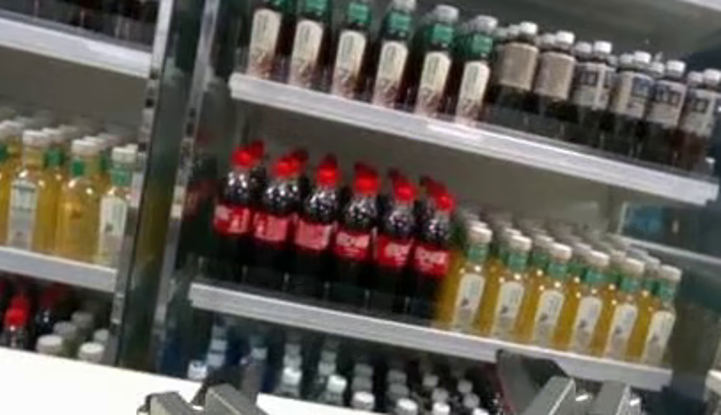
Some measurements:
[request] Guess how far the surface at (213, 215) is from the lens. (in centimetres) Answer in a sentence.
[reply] Measured from the camera, the surface at (213, 215) is 102.7 centimetres away.
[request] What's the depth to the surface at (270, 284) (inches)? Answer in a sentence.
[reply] The estimated depth of the surface at (270, 284) from the camera is 40.2 inches.
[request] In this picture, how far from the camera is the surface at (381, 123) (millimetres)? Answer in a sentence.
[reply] The distance from the camera to the surface at (381, 123) is 992 millimetres.
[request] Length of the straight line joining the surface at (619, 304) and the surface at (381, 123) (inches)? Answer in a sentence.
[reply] Measured point to point, the surface at (619, 304) and the surface at (381, 123) are 21.1 inches apart.
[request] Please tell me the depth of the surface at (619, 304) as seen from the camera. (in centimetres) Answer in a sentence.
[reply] The camera is separated from the surface at (619, 304) by 104.3 centimetres.
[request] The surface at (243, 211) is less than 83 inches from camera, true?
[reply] Yep.
